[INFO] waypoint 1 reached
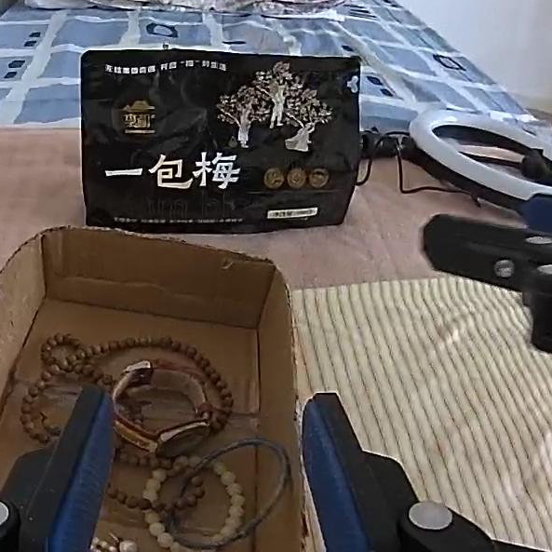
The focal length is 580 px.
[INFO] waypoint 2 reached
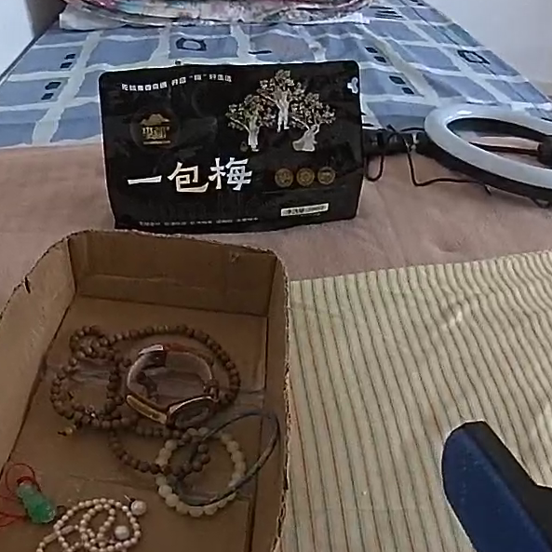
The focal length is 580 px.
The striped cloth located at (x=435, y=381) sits 0.383 metres from the camera.
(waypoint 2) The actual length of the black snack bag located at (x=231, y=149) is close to 0.238 metres.
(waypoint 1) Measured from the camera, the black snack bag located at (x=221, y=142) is 0.469 metres away.
